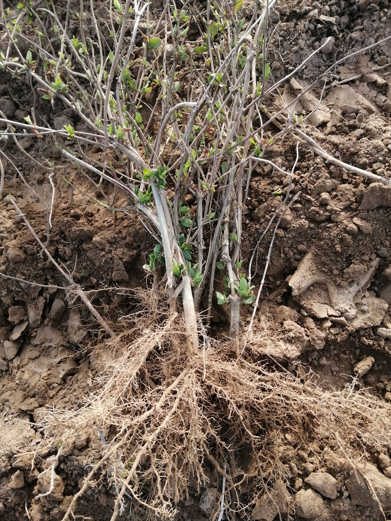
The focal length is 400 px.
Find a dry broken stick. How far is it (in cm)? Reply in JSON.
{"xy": [67, 276], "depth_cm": 53.7}
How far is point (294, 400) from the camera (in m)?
0.48
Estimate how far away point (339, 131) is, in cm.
56.8
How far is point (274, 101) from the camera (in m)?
0.59
